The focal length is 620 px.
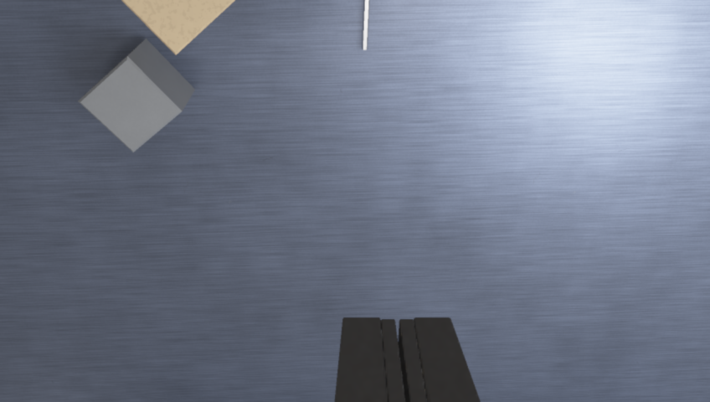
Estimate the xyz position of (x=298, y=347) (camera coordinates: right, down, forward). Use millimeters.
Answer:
(-37, 95, 402)

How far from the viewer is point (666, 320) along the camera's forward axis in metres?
0.401

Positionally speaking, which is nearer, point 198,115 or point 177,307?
point 198,115

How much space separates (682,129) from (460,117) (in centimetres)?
12.2

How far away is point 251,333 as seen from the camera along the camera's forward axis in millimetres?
395

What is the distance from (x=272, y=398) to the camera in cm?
42.3

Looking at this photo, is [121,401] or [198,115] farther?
[121,401]

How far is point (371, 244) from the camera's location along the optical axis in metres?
0.365

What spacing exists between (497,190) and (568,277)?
0.080 meters

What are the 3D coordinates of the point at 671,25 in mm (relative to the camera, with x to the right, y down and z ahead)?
(158, -88, 308)

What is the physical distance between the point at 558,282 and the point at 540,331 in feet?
0.129

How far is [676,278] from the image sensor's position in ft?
1.261

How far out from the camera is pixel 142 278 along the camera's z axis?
0.371 m

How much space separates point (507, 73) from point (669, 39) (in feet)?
0.269

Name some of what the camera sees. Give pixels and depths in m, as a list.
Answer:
- block [138,96]: 0.282 m

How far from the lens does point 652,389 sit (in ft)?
1.412

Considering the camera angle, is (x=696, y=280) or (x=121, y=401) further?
(x=121, y=401)

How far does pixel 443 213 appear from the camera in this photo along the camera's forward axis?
1.169ft
